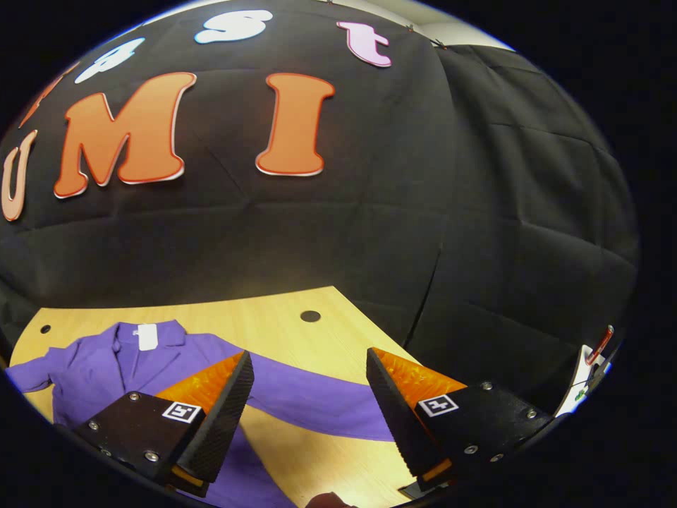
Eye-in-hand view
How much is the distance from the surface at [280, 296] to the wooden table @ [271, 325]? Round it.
Best guess: 14 cm.

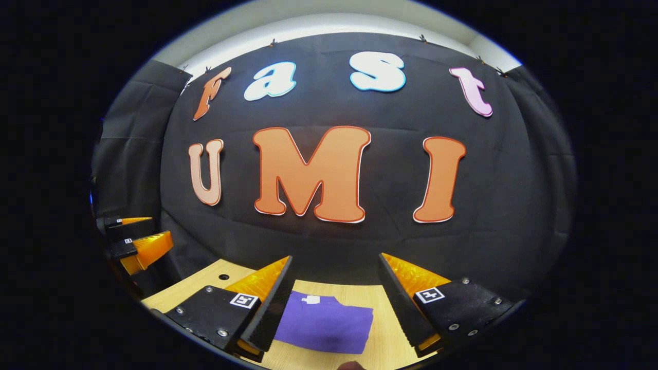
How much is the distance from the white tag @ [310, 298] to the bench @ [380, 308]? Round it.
Best guess: 26 cm.

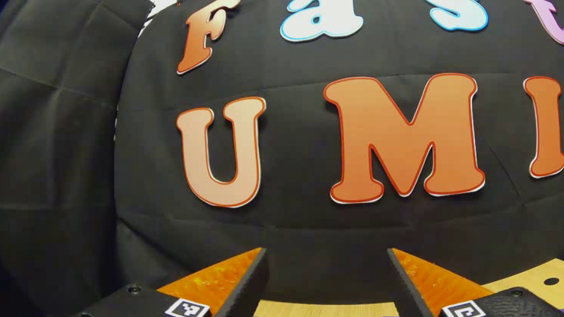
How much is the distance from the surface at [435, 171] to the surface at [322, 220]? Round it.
Best guess: 31 cm.

